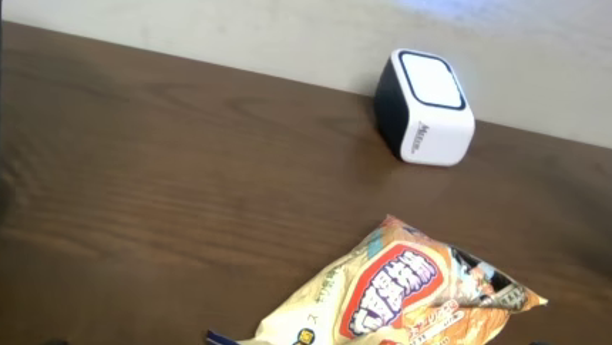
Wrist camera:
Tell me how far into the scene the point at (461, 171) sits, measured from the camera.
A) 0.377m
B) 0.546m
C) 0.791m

B) 0.546m

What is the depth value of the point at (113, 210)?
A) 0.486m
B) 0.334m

B) 0.334m

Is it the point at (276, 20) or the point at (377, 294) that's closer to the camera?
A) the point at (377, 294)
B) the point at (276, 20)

A) the point at (377, 294)

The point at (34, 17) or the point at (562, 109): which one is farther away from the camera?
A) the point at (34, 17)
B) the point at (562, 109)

B) the point at (562, 109)

